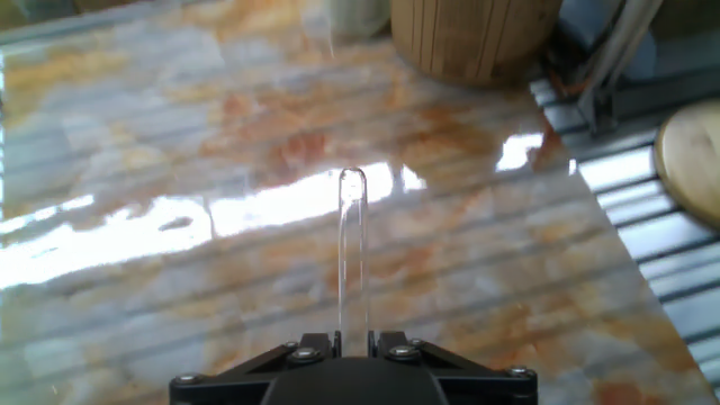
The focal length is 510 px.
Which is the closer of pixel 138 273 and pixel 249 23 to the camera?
pixel 138 273

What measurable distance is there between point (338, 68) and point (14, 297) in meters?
0.426

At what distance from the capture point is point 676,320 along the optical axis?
1.564 ft

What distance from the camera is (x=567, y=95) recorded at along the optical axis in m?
0.595

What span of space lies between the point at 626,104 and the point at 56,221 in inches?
25.44

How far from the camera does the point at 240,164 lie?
1.865 feet

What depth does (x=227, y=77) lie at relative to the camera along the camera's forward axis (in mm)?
628

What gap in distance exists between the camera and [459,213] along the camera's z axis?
0.533 m

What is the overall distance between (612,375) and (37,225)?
23.10 inches

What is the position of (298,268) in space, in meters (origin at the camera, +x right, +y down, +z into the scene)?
(-0.065, 0.070, 0.509)

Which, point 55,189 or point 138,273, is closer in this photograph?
point 138,273

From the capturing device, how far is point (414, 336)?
473 mm

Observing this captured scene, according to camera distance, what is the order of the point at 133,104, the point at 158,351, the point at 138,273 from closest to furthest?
the point at 158,351 → the point at 138,273 → the point at 133,104

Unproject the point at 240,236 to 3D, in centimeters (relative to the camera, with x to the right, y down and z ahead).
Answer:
(-12.8, 4.0, 52.8)

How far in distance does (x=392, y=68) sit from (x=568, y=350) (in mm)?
372

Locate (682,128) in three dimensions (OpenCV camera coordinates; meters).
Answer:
(0.350, -0.076, 0.561)

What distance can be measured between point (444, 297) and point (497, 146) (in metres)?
0.187

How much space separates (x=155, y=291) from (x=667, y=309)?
1.612ft

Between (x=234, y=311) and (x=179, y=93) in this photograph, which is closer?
(x=234, y=311)

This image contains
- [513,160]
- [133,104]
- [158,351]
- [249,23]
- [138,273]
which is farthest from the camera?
[249,23]

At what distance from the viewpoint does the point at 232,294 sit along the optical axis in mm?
499

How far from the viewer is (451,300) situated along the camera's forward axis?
1.604ft

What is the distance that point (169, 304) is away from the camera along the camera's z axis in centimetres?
49.7
